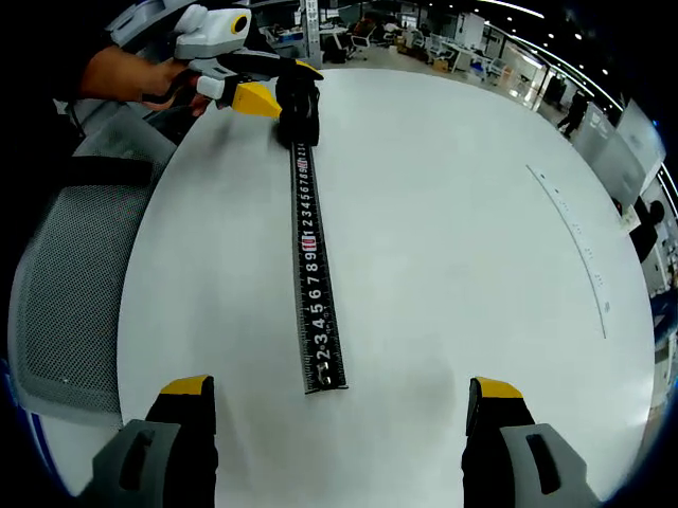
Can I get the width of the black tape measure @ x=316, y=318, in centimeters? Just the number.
2.2
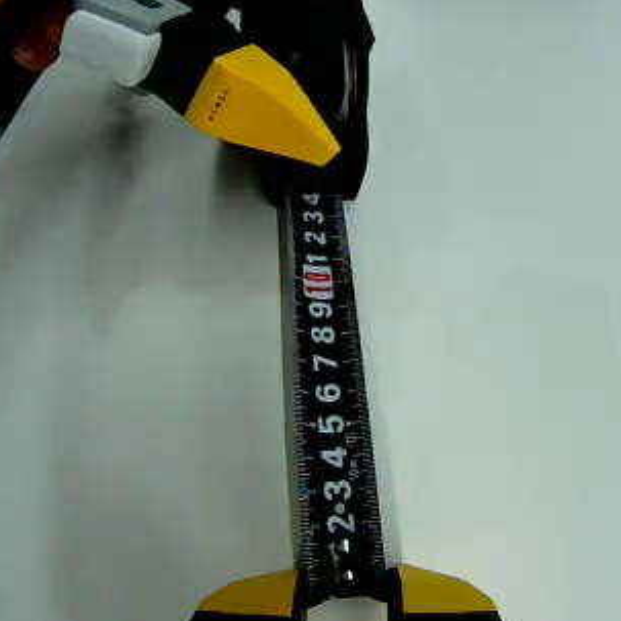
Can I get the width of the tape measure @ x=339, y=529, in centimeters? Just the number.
2.2
